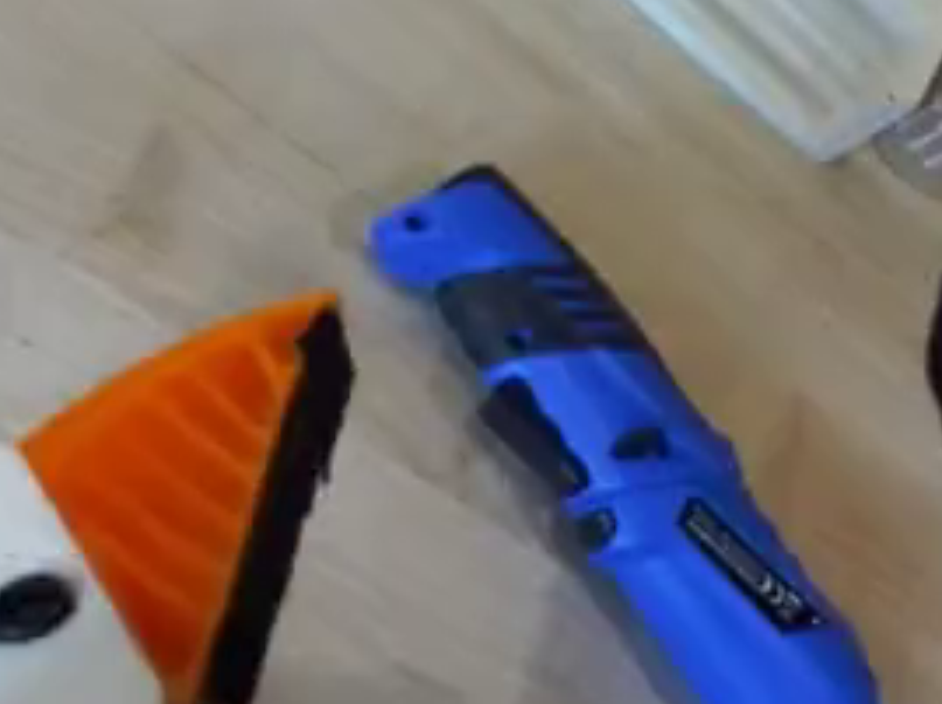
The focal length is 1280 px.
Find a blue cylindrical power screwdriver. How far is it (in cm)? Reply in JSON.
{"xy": [593, 415], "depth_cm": 34.3}
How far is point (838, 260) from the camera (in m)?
0.455
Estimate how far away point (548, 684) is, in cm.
35.4
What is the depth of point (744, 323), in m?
0.425
